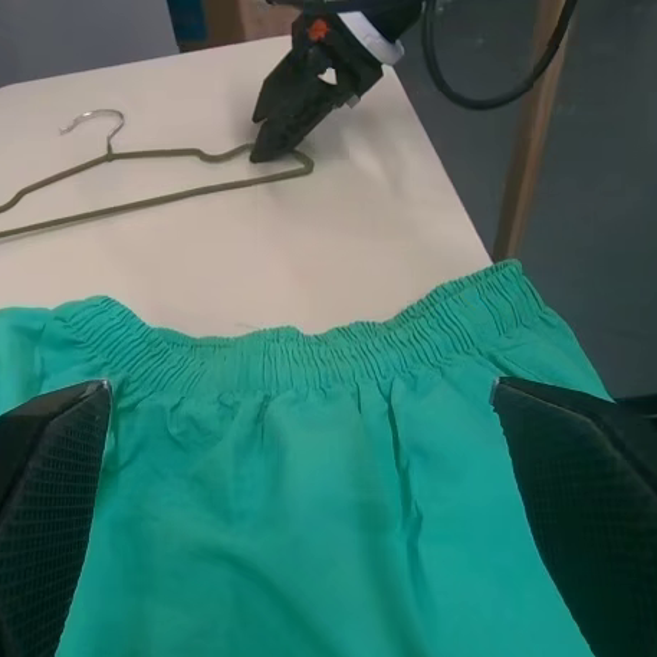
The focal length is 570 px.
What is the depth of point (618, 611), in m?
0.07
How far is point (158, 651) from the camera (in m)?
0.17
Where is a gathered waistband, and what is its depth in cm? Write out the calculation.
Position in the image: (469, 312)
Edges: (92, 353), (553, 312)
Size in the image = sqrt((553 - 92)^2 + (353 - 312)^2) = 463 px
Physical size ≈ 19.7 cm
Distance from the camera = focal length * physical size / size in the image = 570 * 19.7 / 463 = 24.3 cm
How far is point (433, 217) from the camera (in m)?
0.33
